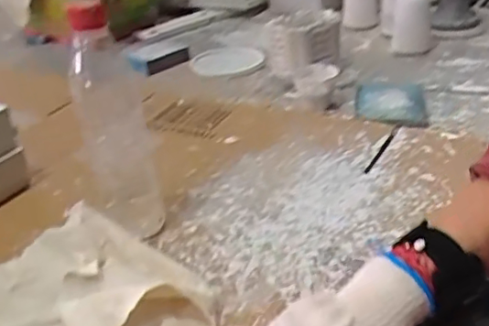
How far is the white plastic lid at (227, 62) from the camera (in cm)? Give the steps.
Endpoints: (189, 63), (264, 60)
Real size ~ 13.6 cm
Size in pixels = sqrt((264 - 189)**2 + (63 - 60)**2) = 75 px
Focal length ~ 580 px
Distance from the camera = focal length * real size / size in pixels = 580 * 13.6 / 75 = 105.2 cm
